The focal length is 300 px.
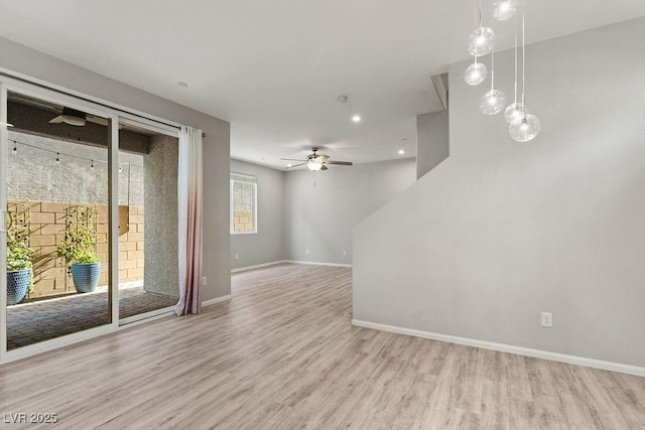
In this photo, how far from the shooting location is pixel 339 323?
3721 millimetres

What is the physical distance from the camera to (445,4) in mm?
2281

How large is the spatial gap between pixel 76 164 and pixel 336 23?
3128 mm

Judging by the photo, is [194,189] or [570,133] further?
[194,189]

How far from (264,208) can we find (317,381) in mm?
6707

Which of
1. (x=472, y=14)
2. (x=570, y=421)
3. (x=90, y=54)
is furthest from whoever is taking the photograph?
(x=90, y=54)

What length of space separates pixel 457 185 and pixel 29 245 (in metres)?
4.35

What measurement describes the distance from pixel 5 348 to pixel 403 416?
3.47 metres

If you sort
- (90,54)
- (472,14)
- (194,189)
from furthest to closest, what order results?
(194,189), (90,54), (472,14)

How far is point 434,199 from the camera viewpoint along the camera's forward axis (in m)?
3.25

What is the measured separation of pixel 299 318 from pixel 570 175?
3.30 meters

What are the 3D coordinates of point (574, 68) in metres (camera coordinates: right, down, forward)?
(2.31, -1.33, 2.73)

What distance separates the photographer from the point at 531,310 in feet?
9.21

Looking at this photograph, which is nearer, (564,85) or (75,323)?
(564,85)

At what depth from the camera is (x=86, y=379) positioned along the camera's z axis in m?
2.43

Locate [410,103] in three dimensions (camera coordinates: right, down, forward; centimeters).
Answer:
(125, -158, 422)

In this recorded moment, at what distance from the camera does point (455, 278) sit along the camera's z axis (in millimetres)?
3133

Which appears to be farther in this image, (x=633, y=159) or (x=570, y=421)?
(x=633, y=159)

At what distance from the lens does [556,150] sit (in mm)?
2754

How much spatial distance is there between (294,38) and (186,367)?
10.1ft

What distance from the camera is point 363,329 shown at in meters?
3.54

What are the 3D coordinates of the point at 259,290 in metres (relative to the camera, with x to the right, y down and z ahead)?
(-1.17, 1.41, 5.55)

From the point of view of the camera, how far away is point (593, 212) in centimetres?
262
